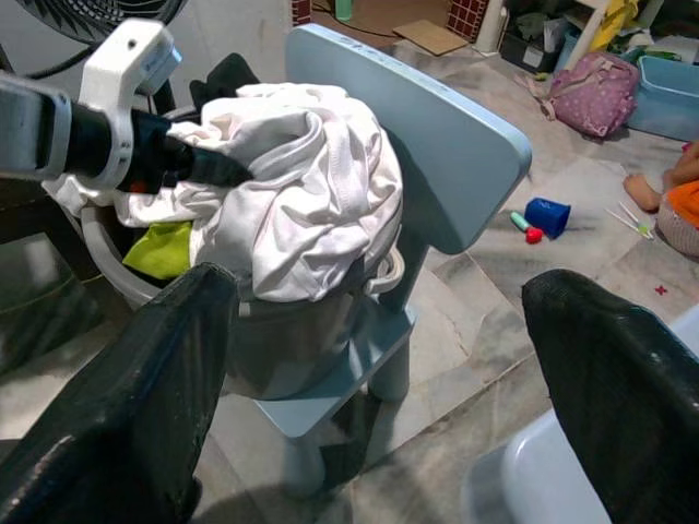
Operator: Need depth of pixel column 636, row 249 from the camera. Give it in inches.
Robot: 51.2
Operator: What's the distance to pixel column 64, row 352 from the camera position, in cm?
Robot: 100.2
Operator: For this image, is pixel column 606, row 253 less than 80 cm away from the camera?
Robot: nope
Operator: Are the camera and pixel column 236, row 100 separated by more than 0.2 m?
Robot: yep
